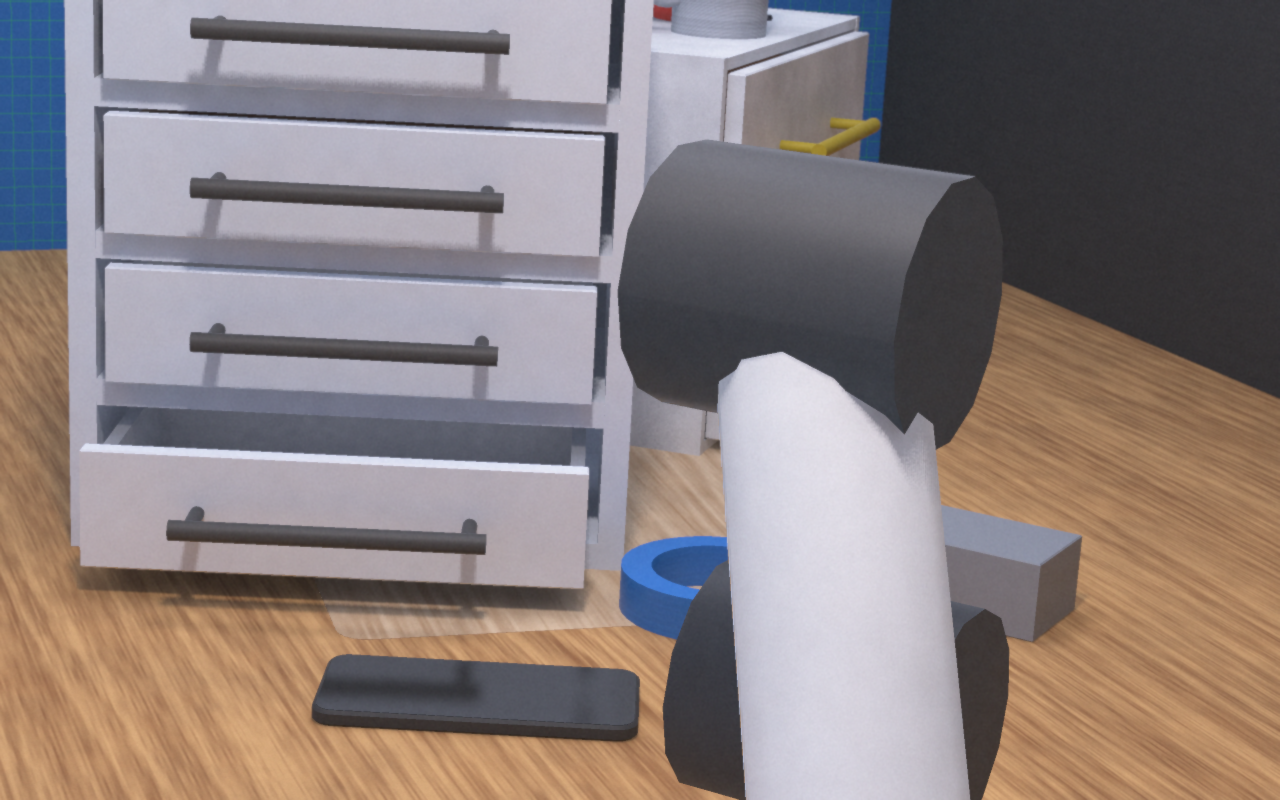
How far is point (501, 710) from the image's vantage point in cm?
110.6

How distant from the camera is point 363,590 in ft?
4.193

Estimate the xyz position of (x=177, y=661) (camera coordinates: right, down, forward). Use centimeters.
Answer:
(-23.2, 13.1, 116.6)

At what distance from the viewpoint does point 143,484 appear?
4.039 feet

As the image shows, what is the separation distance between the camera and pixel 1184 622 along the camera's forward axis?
1.299m

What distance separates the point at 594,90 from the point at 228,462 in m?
0.279

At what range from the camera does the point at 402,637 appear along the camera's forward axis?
121.3cm

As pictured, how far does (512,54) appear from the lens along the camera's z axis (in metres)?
1.242

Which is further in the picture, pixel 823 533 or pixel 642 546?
pixel 642 546

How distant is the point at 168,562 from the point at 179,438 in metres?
0.187

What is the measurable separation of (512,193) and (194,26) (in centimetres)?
19.1

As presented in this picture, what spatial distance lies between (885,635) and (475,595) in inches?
23.66

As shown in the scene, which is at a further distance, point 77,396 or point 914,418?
point 77,396

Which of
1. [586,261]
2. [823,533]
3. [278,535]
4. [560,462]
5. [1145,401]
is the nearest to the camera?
[823,533]

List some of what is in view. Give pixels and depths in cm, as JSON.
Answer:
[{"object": "phone", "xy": [478, 698], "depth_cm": 111.9}]

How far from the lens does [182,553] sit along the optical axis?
1.241 metres

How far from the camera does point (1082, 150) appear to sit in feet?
6.679

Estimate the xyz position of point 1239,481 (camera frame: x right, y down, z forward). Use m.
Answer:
(0.407, 0.055, 1.575)
